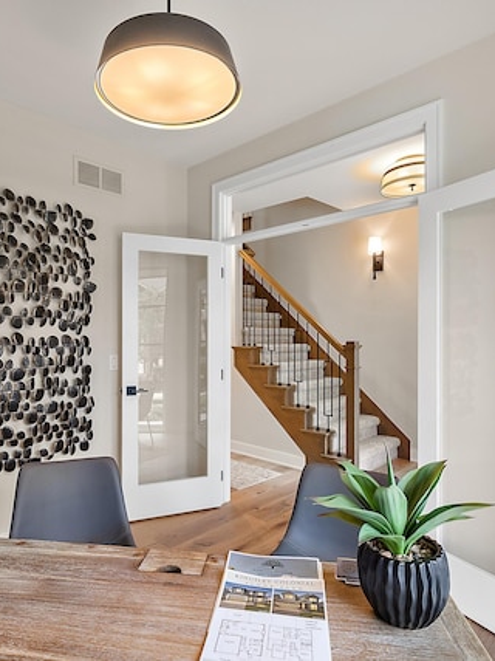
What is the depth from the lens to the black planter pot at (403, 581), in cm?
101.8
